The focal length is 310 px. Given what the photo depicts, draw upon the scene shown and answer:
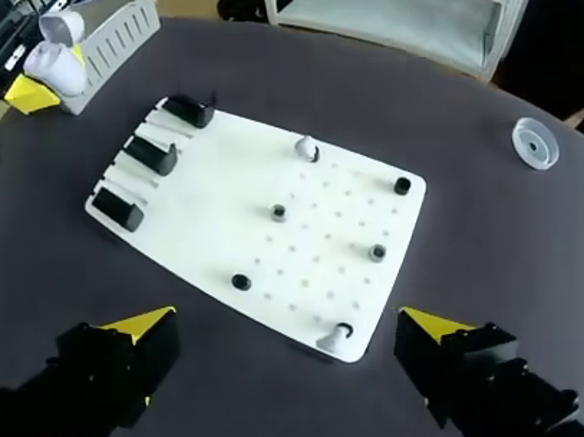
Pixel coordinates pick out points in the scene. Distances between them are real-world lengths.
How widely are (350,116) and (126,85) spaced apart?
31.2 cm

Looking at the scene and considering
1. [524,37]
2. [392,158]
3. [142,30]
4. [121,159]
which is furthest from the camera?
[524,37]

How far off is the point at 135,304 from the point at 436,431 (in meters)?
0.264

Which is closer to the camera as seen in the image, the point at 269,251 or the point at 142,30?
the point at 269,251

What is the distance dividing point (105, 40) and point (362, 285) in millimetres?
459

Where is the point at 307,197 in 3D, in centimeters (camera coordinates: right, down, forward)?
(1.3, -1.7, 24.6)

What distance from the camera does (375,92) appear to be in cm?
29.3

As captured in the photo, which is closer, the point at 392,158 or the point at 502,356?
the point at 502,356

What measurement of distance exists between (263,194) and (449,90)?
238 mm

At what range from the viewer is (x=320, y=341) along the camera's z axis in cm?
20.0

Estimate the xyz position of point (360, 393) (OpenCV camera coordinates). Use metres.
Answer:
(0.048, 0.125, 0.187)

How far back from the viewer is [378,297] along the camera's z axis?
210 millimetres

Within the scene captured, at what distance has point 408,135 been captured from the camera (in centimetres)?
26.7

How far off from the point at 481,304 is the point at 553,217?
0.128 metres

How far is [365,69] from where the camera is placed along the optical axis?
309 mm

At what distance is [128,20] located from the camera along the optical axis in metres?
0.341

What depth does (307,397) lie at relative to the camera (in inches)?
7.48

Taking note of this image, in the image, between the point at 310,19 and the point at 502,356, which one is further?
the point at 310,19

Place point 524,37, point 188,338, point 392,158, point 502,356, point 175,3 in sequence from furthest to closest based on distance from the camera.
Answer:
1. point 175,3
2. point 524,37
3. point 392,158
4. point 188,338
5. point 502,356

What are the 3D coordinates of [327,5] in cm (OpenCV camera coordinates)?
(19.2, -116.3, 134.8)

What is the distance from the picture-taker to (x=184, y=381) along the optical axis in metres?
0.202

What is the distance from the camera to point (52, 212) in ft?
0.924

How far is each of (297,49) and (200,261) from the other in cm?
27.6
